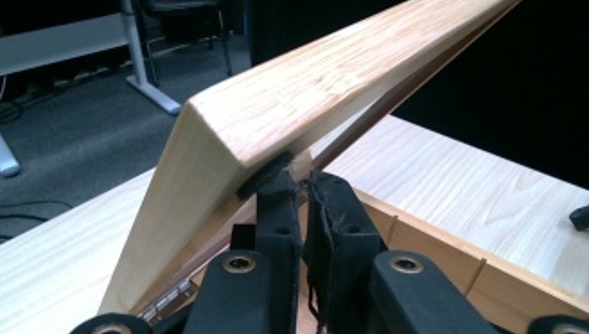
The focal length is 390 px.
Is the camera more than 400 cm away from point [27, 112]? Nope
Is the camera more than 64 cm away from point [449, 266]? Nope
Is the camera more than 280 cm away from point [6, 133]? Nope
Is the camera more than 20 cm away from point [562, 214]? Yep
